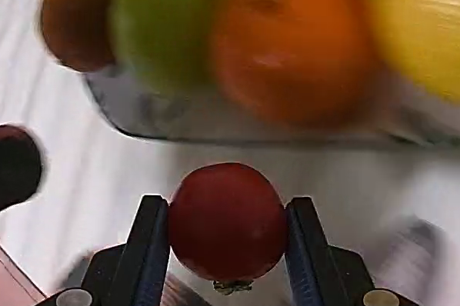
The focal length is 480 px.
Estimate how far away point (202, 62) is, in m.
0.20
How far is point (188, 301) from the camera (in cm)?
22.8
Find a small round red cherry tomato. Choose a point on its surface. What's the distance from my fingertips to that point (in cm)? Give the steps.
Where the fingertips would meet: at (228, 220), depth: about 12.9 cm
Small round red cherry tomato: at (226, 214), depth: about 11.3 cm
Forward = object depth - fingertip depth = 11.3 - 12.9 = -1.6 cm
Right of the fingertips: about -0.1 cm
Down from the fingertips: about -0.6 cm
Straight-line distance = sqrt(forward^2 + right^2 + down^2) = sqrt((-1.6)^2 + (-0.1)^2 + (-0.6)^2) = 1.7 cm
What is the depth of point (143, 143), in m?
0.27
